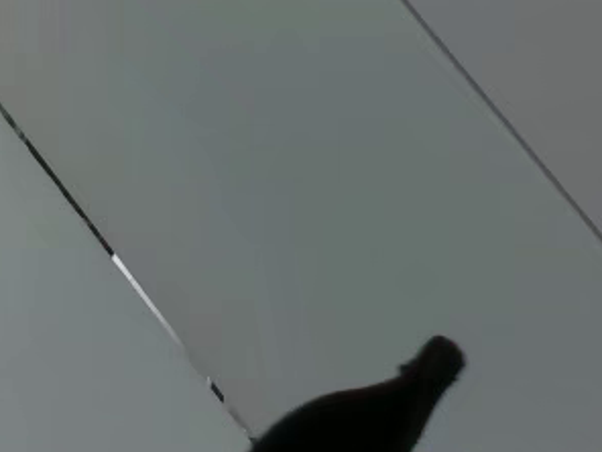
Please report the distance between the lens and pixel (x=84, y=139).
~88.4 centimeters

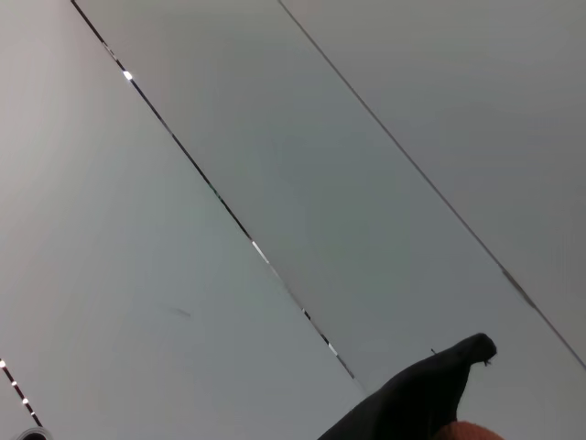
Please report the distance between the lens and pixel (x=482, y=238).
~57.5 centimeters

